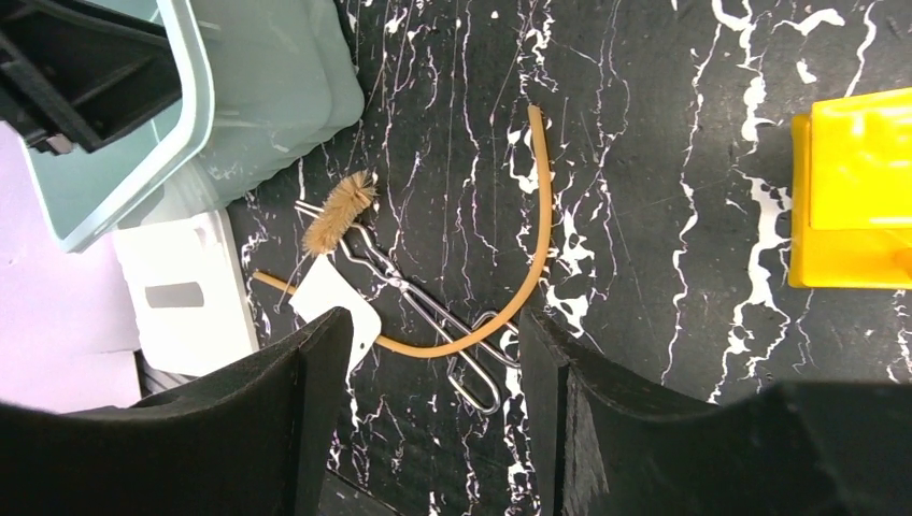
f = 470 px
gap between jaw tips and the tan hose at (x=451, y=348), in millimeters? ~196 mm
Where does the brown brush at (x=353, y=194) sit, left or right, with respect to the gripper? left
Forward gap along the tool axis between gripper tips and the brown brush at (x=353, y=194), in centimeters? ~18.5 cm
